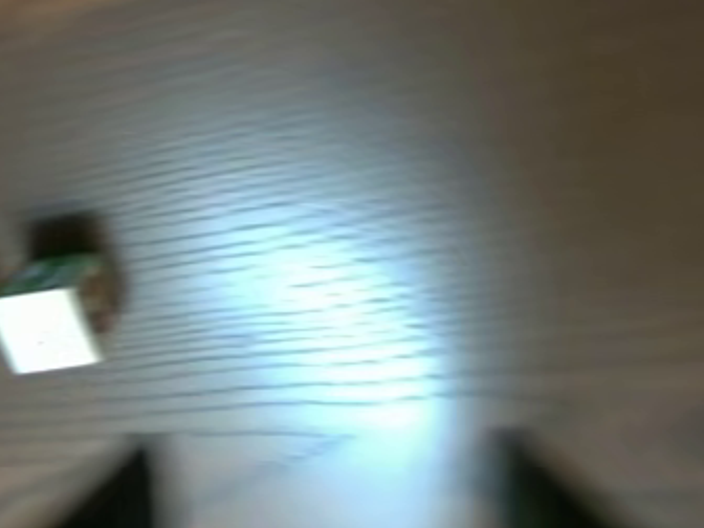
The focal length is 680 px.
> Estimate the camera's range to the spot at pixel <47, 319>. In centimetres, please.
The spot at pixel <47, 319> sits about 22.3 cm away.
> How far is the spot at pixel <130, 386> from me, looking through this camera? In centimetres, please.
I'd say 27.2 cm.
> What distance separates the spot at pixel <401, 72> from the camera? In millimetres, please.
Looks like 211 mm.
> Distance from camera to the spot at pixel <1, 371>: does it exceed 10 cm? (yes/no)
yes
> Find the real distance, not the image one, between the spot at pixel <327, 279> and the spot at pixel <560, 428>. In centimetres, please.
Best guess: 11.2 cm.
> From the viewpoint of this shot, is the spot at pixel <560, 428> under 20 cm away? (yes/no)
no
